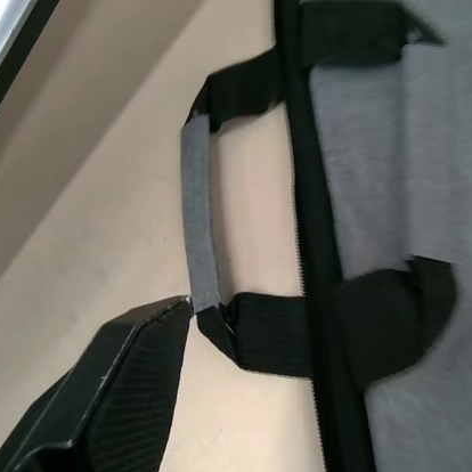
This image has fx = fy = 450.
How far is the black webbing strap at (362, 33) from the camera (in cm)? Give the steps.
True size ≈ 6.2 cm
Opposite edges: (300, 33), (436, 33)
Size in pixels = 436 - 300 = 136 px
Distance from the camera = focal length * true size / size in pixels = 450 * 6.2 / 136 = 20.5 cm
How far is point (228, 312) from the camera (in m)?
0.188
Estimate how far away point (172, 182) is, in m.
0.215
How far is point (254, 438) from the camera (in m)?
0.170
